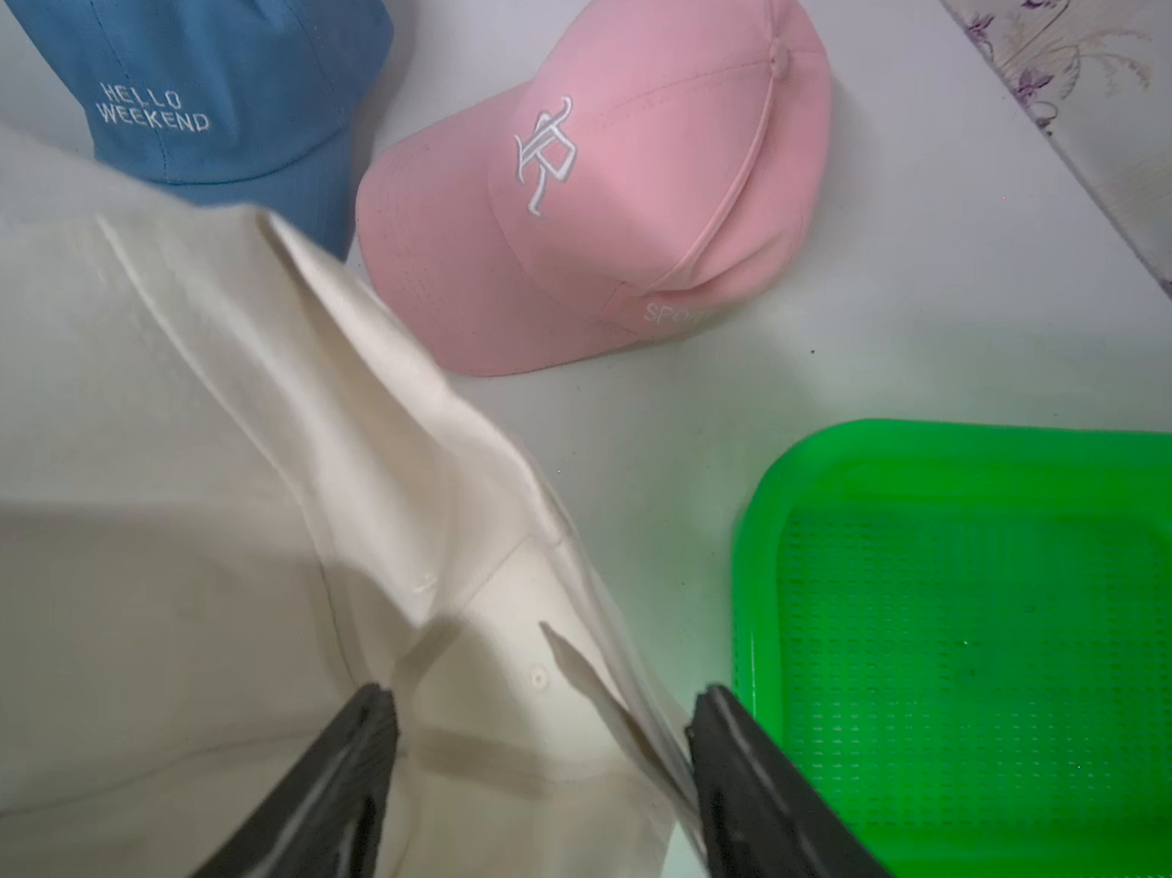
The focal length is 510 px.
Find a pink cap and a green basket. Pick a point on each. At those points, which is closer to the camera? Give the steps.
Pink cap: pixel (597, 208), depth ≈ 24.5 cm
Green basket: pixel (992, 588), depth ≈ 32.0 cm
Comparison: 24.5 < 32.0
Closer: pink cap
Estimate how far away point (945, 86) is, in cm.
35.8
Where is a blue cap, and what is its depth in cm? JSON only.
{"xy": [217, 76], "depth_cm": 23.9}
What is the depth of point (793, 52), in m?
0.241
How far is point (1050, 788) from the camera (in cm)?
31.3
